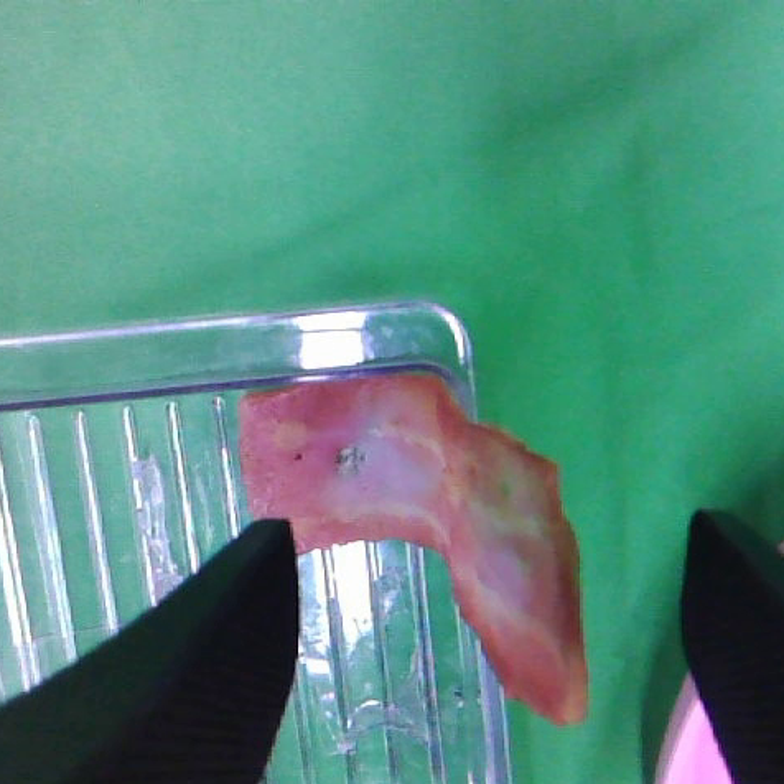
[INFO] the tray seen at column 65, row 494 offset from gripper (L/R): Left: 10.2 cm
[INFO] depth of the tray seen at column 65, row 494: 20.0 cm
